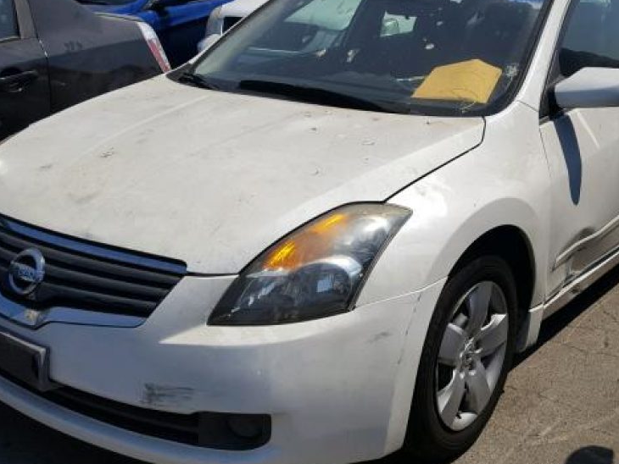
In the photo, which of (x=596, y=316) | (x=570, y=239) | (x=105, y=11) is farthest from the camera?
(x=105, y=11)

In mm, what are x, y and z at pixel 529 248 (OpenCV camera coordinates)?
(748, 56, 3250)

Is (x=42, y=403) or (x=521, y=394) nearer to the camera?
(x=42, y=403)

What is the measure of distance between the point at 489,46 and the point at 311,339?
1.60 m

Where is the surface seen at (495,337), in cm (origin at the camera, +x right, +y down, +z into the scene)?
(62, 35, 319)

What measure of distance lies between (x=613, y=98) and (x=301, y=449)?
1696 millimetres

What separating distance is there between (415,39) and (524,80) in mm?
516

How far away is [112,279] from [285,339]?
0.52 m

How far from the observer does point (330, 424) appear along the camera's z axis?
103 inches

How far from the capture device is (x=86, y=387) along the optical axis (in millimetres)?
2635

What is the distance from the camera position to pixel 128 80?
533cm

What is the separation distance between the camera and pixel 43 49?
190 inches

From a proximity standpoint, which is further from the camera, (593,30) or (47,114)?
(47,114)

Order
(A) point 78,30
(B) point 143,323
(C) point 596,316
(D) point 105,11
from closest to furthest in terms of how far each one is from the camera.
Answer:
(B) point 143,323
(C) point 596,316
(A) point 78,30
(D) point 105,11

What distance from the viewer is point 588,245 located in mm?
3709

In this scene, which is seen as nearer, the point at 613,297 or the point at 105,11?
the point at 613,297

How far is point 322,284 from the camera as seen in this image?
2600mm

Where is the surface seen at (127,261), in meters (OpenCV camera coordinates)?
(-0.50, 0.08, 2.65)

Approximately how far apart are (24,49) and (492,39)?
94.8 inches

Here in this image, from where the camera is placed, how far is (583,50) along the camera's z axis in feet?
12.4

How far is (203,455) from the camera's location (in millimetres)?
2604

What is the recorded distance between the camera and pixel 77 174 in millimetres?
3065

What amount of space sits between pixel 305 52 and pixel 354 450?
185 cm
